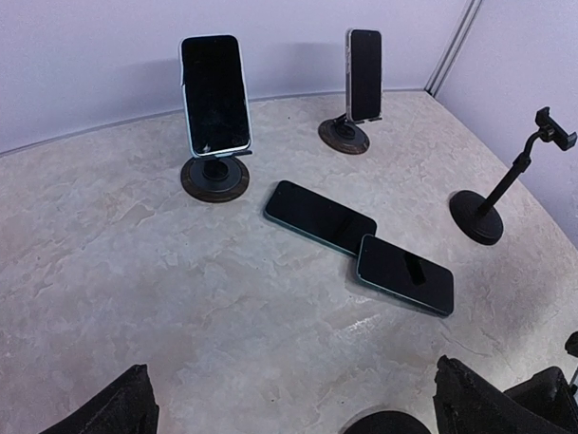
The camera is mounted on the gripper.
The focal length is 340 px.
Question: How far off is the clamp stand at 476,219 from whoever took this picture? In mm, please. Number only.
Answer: 500

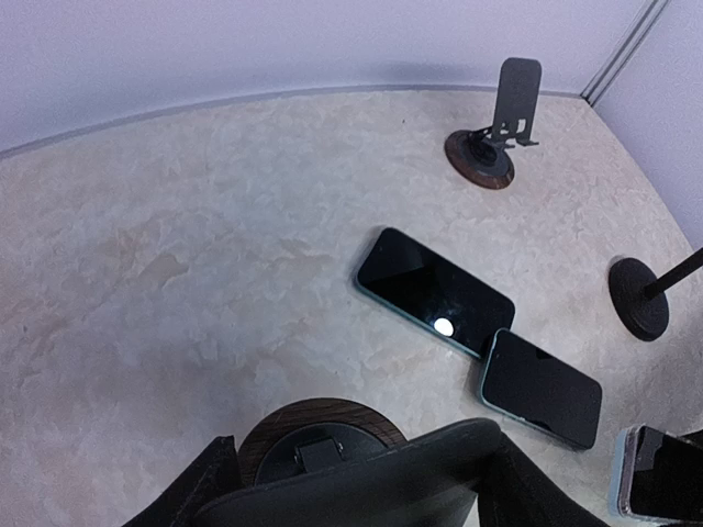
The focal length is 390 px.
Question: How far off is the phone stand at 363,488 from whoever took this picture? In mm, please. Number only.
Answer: 69

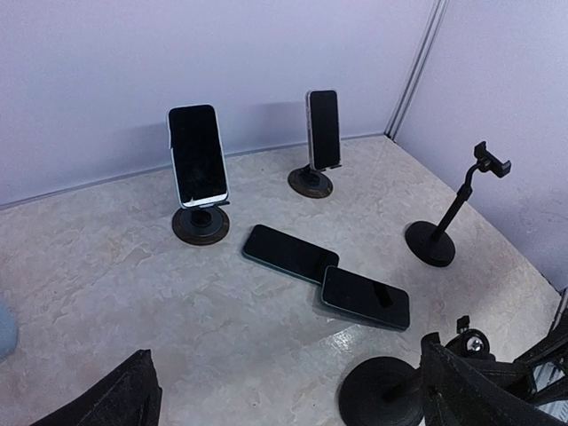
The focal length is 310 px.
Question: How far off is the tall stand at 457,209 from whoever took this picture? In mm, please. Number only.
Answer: 508

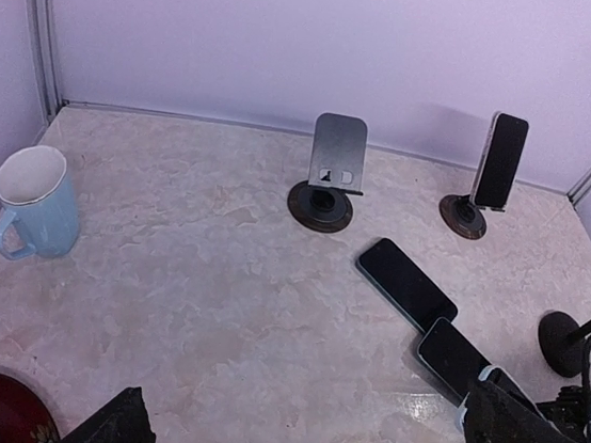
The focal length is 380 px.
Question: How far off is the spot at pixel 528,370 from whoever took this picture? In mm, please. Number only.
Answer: 430

